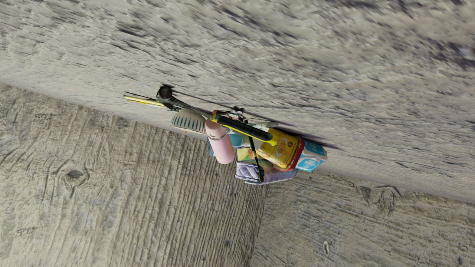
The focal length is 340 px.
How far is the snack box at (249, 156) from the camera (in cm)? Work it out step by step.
Edges: (237, 156), (293, 169)
True size parallel to the image plane ≈ 22.3 cm
Apparent size = √((293 − 237)² + (169 − 156)²) = 57 px
Depth = focal length × true size ÷ apparent size = 340 × 22.3 ÷ 57 = 133.0 cm
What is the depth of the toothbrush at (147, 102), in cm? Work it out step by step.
Edges: (123, 97), (164, 105)
True size parallel to the image plane ≈ 13.8 cm
Apparent size = √((164 − 123)² + (105 − 97)²) = 42 px
Depth = focal length × true size ÷ apparent size = 340 × 13.8 ÷ 42 = 111.7 cm
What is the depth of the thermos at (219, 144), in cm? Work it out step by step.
Edges: (209, 119), (227, 164)
True size parallel to the image plane ≈ 15.4 cm
Apparent size = √((227 − 209)² + (164 − 119)²) = 48 px
Depth = focal length × true size ÷ apparent size = 340 × 15.4 ÷ 48 = 109.1 cm
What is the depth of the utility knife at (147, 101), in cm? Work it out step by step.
Edges: (122, 96), (164, 105)
True size parallel to the image plane ≈ 13.3 cm
Apparent size = √((164 − 122)² + (105 − 96)²) = 43 px
Depth = focal length × true size ÷ apparent size = 340 × 13.3 ÷ 43 = 105.2 cm
